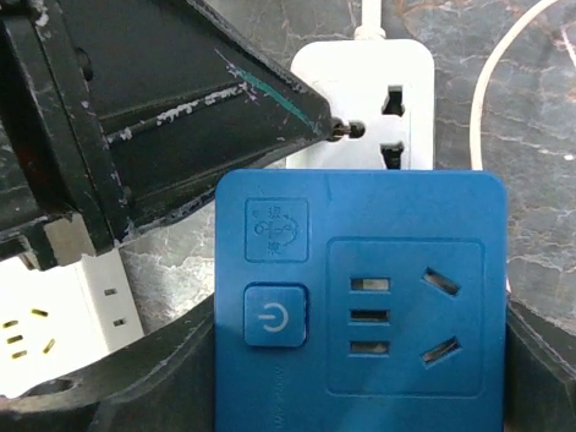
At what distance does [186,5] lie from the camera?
0.426ft

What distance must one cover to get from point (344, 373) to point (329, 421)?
0.010 meters

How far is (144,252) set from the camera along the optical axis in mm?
241

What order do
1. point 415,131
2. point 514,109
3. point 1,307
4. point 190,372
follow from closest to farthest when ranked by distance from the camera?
point 190,372 → point 415,131 → point 514,109 → point 1,307

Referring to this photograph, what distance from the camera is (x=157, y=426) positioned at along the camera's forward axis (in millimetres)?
81

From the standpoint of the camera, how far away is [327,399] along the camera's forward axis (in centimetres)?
10.7

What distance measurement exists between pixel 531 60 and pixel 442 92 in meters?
0.036

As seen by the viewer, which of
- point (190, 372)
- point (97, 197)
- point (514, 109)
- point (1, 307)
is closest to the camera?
point (190, 372)

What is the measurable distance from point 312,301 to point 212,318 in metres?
0.022

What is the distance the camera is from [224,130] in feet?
0.477

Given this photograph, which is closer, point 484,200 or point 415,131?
point 484,200

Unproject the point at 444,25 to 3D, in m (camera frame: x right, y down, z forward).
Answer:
(0.061, -0.075, 0.201)

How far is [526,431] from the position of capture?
0.089 metres

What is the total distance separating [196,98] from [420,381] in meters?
0.087

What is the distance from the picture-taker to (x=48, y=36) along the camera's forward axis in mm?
105

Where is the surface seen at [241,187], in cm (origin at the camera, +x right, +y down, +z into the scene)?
(-0.9, -0.6, 11.2)

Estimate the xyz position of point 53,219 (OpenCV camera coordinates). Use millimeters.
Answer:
(-42, 1, 104)

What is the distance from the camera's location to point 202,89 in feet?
0.459

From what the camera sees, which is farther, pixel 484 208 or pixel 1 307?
pixel 1 307

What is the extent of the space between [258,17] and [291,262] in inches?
5.85

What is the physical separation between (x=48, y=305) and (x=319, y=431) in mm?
150

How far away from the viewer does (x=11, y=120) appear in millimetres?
111
